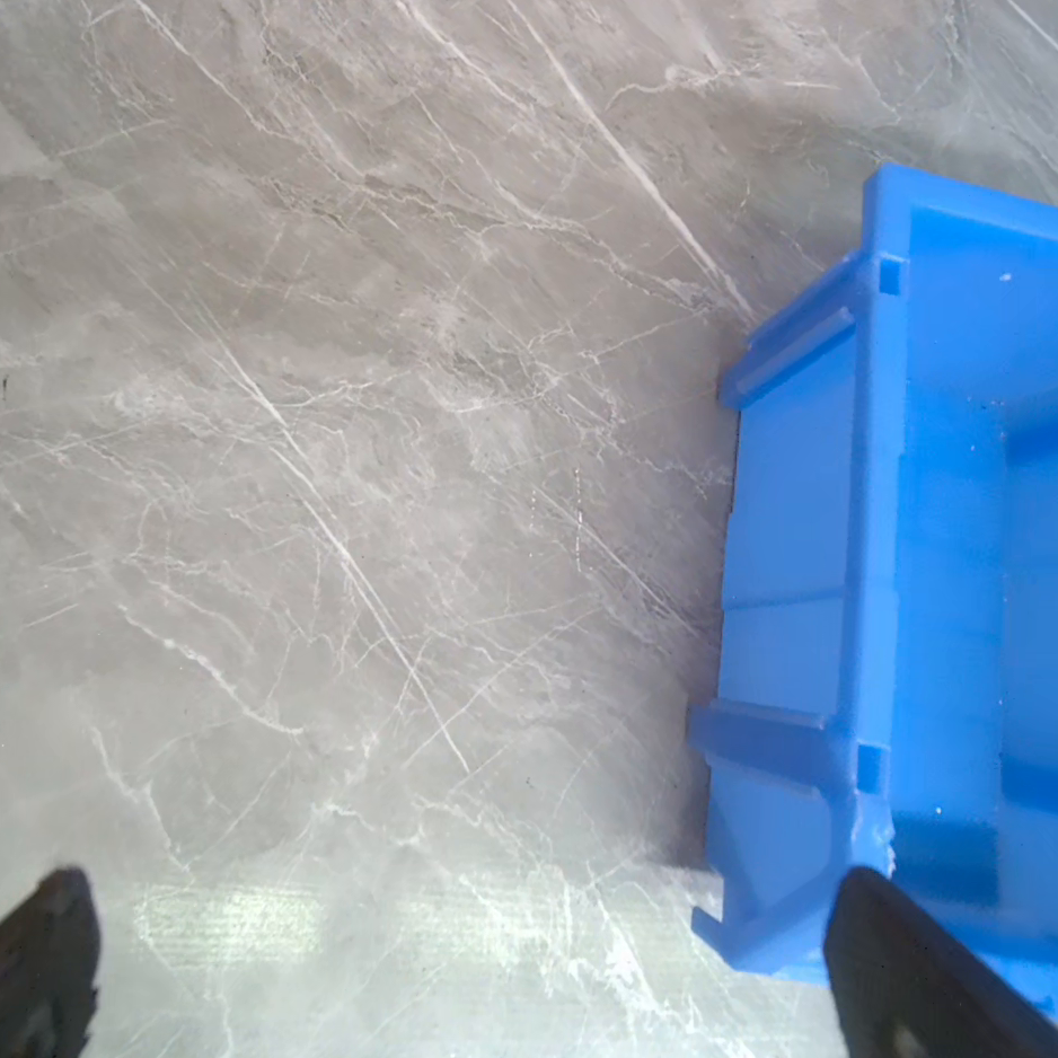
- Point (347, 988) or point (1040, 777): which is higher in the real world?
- It's point (1040, 777).
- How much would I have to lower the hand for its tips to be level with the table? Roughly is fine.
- I'd estimate 208 millimetres.
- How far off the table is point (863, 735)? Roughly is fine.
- Its height is 113 millimetres.
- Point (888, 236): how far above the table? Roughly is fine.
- Its height is 112 millimetres.
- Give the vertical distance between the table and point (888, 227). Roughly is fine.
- Its height is 112 millimetres.
